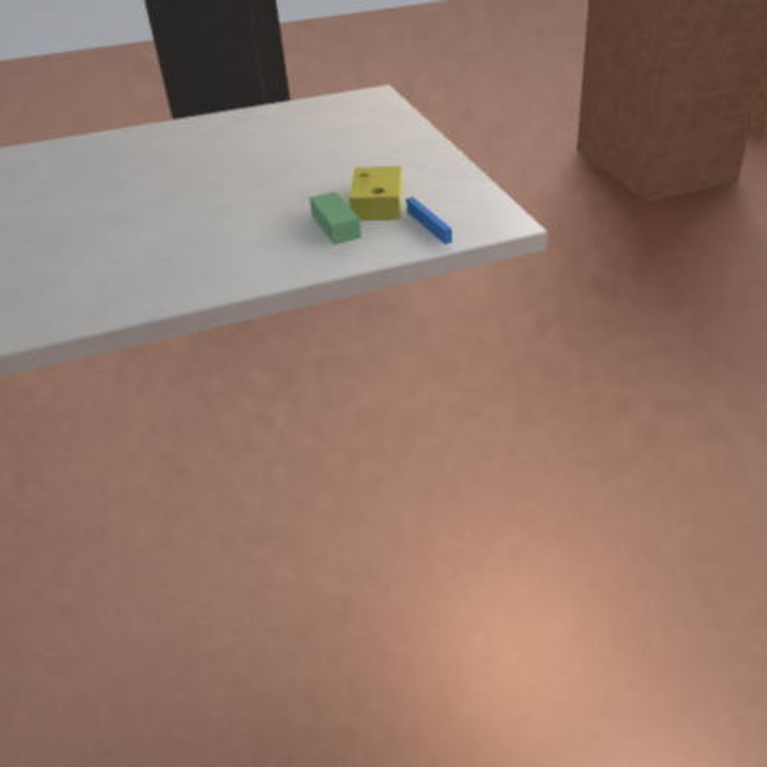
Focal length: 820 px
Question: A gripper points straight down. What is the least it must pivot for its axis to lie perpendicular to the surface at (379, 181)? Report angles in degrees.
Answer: Roughly 1 degree.

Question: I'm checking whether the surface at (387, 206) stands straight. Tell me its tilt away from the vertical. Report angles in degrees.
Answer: Roughly 0 degrees.

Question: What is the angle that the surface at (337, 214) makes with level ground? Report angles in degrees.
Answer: Roughly 1 degree.

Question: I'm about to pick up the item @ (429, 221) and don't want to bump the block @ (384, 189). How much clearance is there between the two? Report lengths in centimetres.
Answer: Roughly 0.8 centimeters.

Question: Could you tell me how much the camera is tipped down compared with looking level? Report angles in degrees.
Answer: Roughly 38 degrees.

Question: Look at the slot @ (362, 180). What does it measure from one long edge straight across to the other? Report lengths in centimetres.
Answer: Roughly 1.7 centimeters.

